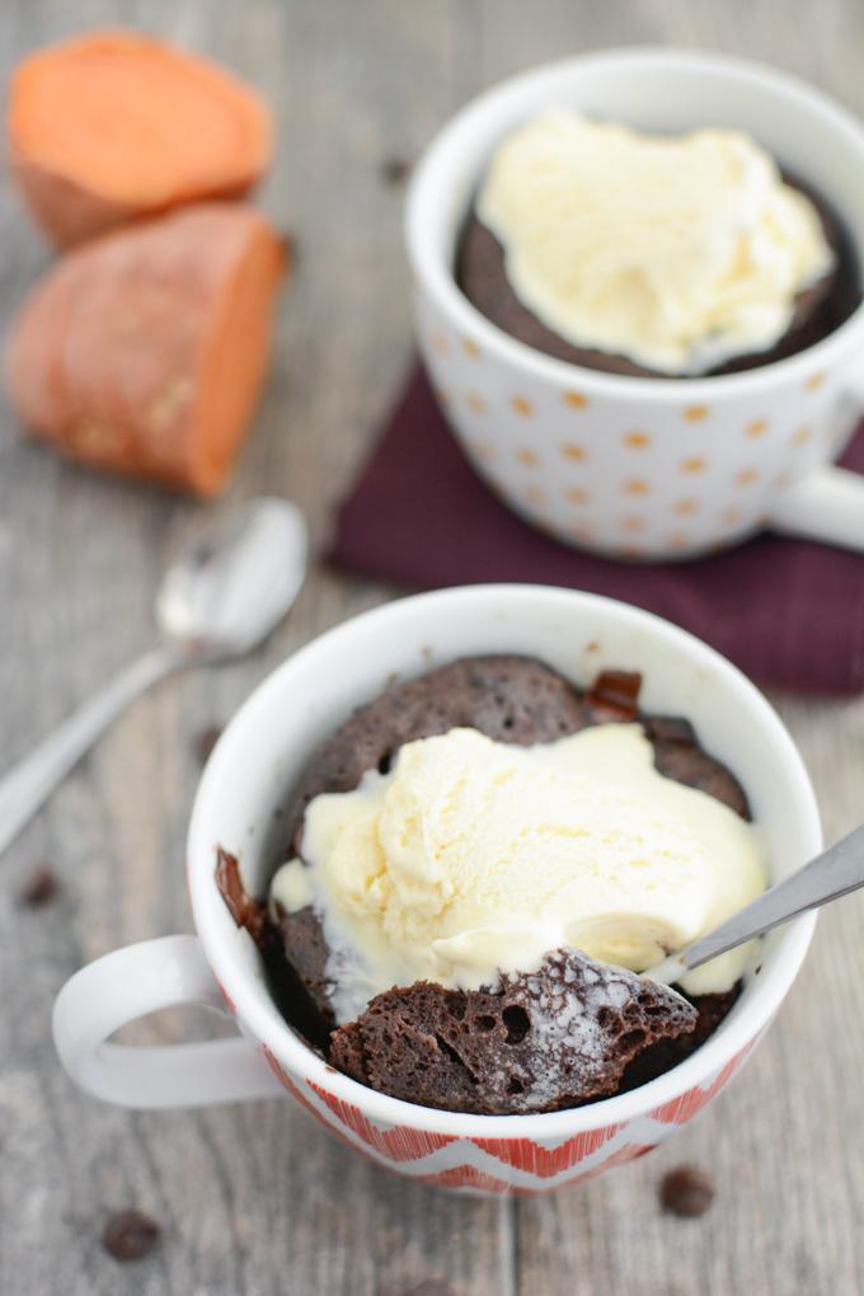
**Question:** Straight-line distance, the spoon bowl at pixel column 235, row 580 to the chocolate mug cake at pixel column 502, row 890?
a. 0.079 meters
b. 0.040 meters
c. 0.305 meters
d. 0.156 meters
**Answer:** d.

**Question:** Does a 0.066 meters opening suffice to grasp the spoon bowl at pixel column 235, row 580 across its width?
a. No
b. Yes
**Answer:** b.

**Question:** Does the chocolate mug cake at pixel column 502, row 890 stretch wider than 0.2 meters?
a. Yes
b. No
**Answer:** b.

**Question:** how long is the scoop of vanilla ice cream at pixel column 516, row 864
a. 0.043 meters
b. 0.024 meters
c. 0.013 meters
d. 0.077 meters
**Answer:** d.

**Question:** Could a parallel gripper set to 0.07 meters close around the white mug with orange chevron pattern at pixel column 257, row 844?
a. Yes
b. No
**Answer:** b.

**Question:** Given the scoop of vanilla ice cream at pixel column 516, row 864 and the spoon bowl at pixel column 235, row 580, return the one closer to the camera.
a. the scoop of vanilla ice cream
b. the spoon bowl
**Answer:** a.

**Question:** how far between the scoop of vanilla ice cream at pixel column 516, row 864 and the white mug with orange chevron pattern at pixel column 257, row 844
a. 0.054 meters
b. 0.095 meters
**Answer:** a.

